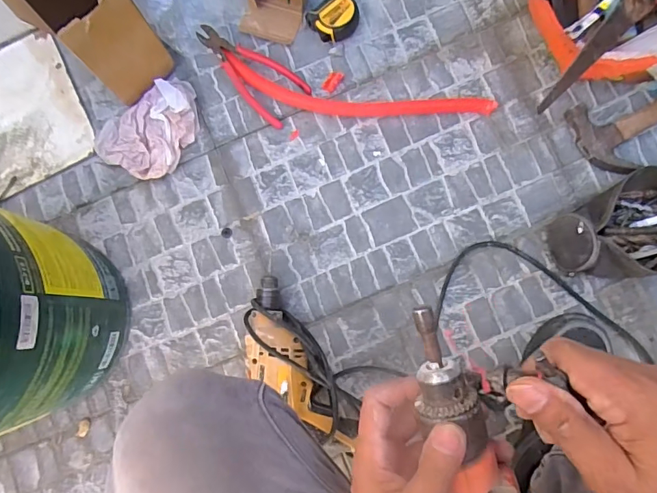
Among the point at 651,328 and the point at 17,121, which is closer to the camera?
the point at 651,328

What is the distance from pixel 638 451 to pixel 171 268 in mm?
617

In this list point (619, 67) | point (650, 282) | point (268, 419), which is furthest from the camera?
point (650, 282)

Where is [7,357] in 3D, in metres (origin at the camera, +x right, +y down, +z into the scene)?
(-0.285, 0.099, 0.411)

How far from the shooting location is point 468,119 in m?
0.695

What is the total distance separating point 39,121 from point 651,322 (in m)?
0.951

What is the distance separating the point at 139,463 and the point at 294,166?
0.468 meters

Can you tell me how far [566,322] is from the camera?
0.609 meters

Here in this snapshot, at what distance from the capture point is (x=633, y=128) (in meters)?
0.656

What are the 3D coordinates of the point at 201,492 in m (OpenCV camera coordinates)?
(-0.089, 0.173, 0.323)

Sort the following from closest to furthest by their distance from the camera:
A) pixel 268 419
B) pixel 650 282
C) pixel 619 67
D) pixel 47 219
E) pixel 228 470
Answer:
1. pixel 228 470
2. pixel 268 419
3. pixel 619 67
4. pixel 650 282
5. pixel 47 219

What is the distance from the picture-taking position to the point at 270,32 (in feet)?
2.390

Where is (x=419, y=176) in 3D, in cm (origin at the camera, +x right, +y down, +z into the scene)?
(13.4, -10.3, 68.8)

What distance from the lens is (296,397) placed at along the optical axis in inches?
23.62

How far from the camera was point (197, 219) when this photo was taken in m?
0.703

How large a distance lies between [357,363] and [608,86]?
547 millimetres

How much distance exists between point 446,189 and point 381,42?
0.251m

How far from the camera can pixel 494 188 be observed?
26.59 inches

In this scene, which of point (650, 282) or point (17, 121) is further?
point (17, 121)

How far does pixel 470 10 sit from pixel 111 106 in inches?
22.68

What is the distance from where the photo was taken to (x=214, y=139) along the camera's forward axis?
0.716m

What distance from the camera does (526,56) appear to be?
2.305 feet

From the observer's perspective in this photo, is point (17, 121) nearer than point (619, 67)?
No
